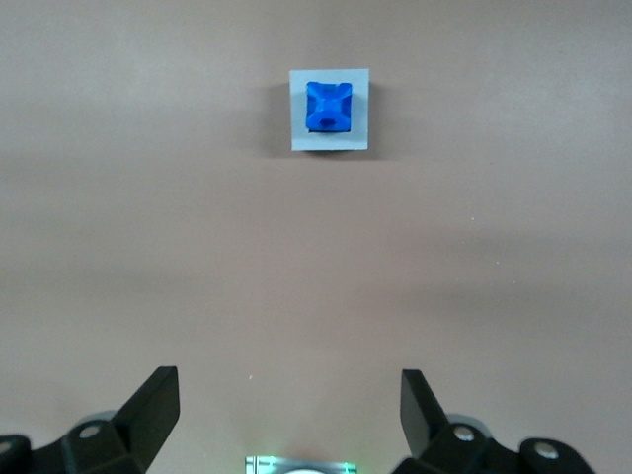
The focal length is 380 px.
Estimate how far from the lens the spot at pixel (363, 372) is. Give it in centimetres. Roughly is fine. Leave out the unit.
62
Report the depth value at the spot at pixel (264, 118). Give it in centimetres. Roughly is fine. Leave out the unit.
53
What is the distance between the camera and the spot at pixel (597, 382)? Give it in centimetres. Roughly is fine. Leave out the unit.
62
